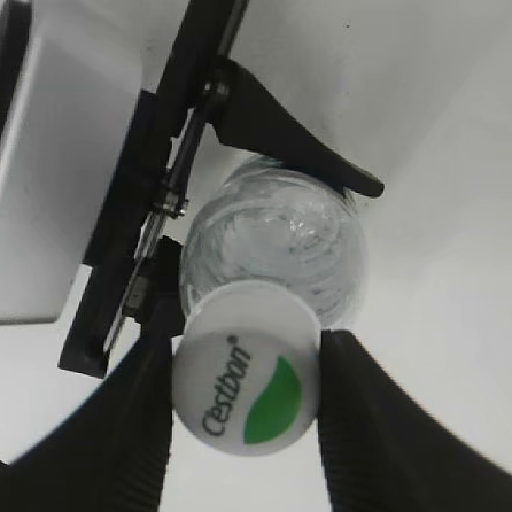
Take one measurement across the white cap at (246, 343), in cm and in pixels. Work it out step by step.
Real size ≈ 3.8 cm
Opposite edges: (244, 456), (248, 280)
Size in the image = √((248 - 244)² + (456 - 280)²) = 176 px
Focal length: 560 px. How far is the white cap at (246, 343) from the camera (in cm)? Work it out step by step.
Depth = focal length · real size / size in the image = 560 · 3.8 / 176 = 12.1 cm
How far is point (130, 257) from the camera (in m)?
0.194
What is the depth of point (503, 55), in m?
0.271
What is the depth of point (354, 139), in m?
0.289
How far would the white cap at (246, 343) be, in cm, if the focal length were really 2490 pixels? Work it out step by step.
Depth = focal length · real size / size in the image = 2490 · 3.8 / 176 = 53.8 cm
